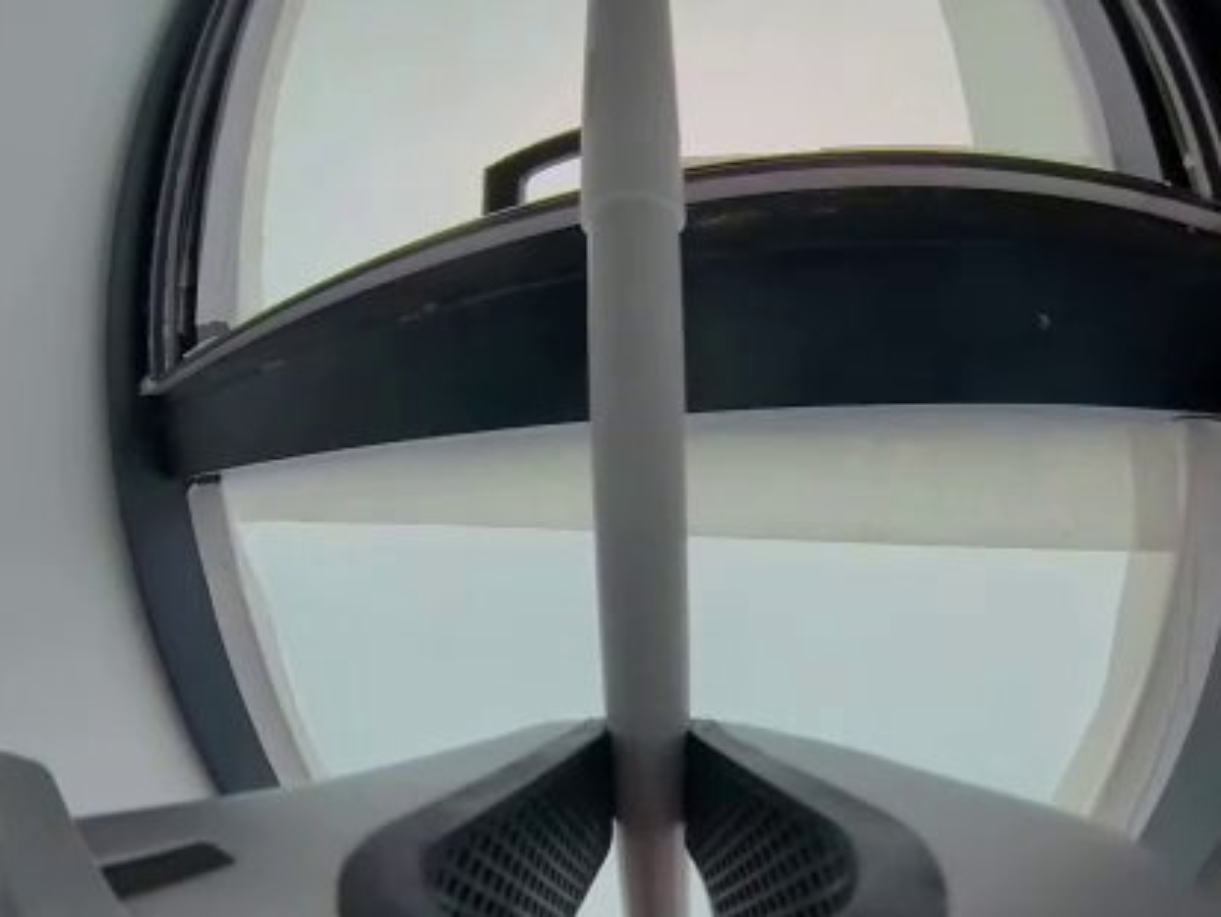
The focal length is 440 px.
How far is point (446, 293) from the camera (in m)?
0.20
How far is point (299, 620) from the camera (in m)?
0.37
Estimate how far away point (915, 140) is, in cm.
19.0
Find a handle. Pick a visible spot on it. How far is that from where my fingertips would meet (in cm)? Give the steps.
Where the fingertips would meet: at (631, 722), depth ≈ 10.7 cm
Handle: at (632, 358), depth ≈ 9.6 cm
Ahead = object depth - fingertip depth = 9.6 - 10.7 = -1.1 cm
Right of the fingertips ≈ 0.1 cm
Down from the fingertips ≈ -8.7 cm
Total distance = √(ahead² + right² + down²) = √((-1.1)² + 0.1² + (-8.7)²) = 8.8 cm
